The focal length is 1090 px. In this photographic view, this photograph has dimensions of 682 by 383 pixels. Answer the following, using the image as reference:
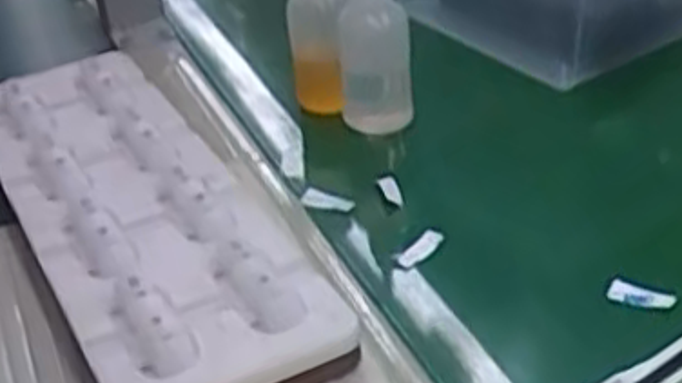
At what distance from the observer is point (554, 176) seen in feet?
2.22

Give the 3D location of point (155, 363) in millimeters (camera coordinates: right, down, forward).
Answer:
(-71, 66, 418)

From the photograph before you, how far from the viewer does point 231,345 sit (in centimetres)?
42.6

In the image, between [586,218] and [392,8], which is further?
[586,218]

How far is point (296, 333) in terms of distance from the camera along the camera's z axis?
1.398 feet

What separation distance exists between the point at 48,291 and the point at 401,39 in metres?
0.23

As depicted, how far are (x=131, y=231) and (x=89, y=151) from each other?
106mm

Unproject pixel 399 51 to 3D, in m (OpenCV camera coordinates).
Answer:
(0.032, -0.076, 0.592)

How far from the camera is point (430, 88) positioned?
0.60m

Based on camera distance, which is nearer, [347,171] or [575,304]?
[347,171]

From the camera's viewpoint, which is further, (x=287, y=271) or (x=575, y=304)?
(x=575, y=304)

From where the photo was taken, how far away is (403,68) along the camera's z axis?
598mm

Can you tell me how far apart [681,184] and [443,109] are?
0.625 ft

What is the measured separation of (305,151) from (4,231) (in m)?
0.18

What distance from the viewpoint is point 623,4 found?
2.089 ft

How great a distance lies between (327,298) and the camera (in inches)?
17.27

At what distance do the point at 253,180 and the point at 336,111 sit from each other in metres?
0.10

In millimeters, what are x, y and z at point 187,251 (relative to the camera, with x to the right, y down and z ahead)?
(-69, 27, 489)

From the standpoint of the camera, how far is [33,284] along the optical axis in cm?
50.1

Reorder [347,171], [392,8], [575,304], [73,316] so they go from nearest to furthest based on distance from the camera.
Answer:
[73,316] → [392,8] → [347,171] → [575,304]

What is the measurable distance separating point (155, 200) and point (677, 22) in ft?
1.15

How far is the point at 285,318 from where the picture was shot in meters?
0.43

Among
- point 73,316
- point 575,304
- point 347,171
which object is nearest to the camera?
point 73,316
